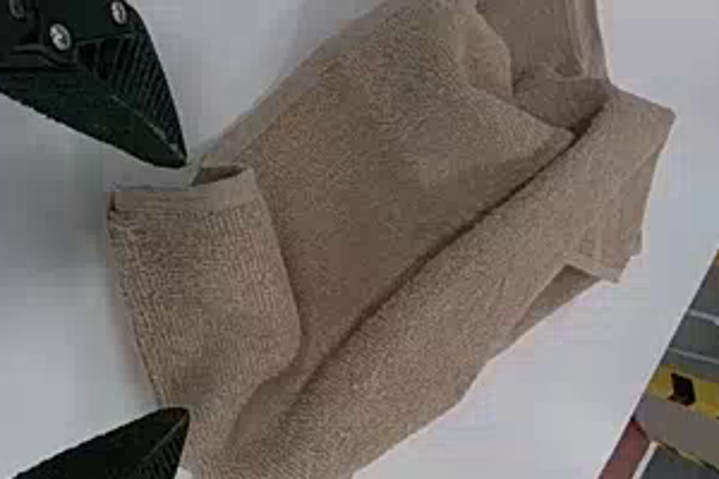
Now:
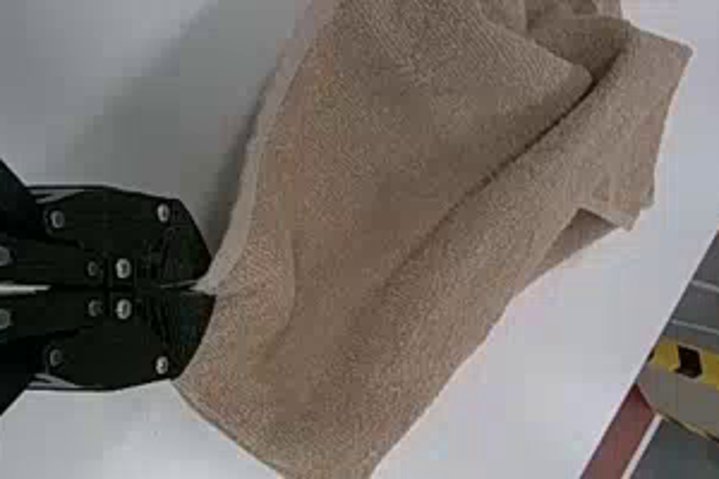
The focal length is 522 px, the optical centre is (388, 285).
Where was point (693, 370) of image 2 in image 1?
[687, 397]
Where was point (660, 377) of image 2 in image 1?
[655, 405]
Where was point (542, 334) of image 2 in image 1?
[534, 380]
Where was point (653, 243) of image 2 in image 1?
[644, 284]
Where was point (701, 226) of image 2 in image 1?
[691, 266]
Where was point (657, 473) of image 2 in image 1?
out of view
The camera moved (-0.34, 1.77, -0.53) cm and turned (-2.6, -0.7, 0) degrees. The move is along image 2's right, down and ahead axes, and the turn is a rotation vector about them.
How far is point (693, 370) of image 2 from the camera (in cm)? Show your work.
In image 1: (687, 397)
Lens distortion: small
With the camera's turn undone = (687, 397) rotated by (2.6, 0.7, 0) degrees = (693, 373)
Disparity in y = 373 − 370 = 3 px, too small to triangulate
Depth by eye ≈ 200.6 cm
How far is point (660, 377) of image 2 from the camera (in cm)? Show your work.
In image 1: (655, 405)
Lens distortion: small
With the camera's turn undone = (655, 405) rotated by (2.6, 0.7, 0) degrees = (661, 381)
Disparity in y = 381 − 377 = 4 px, too small to triangulate
Depth by eye ≈ 223.4 cm
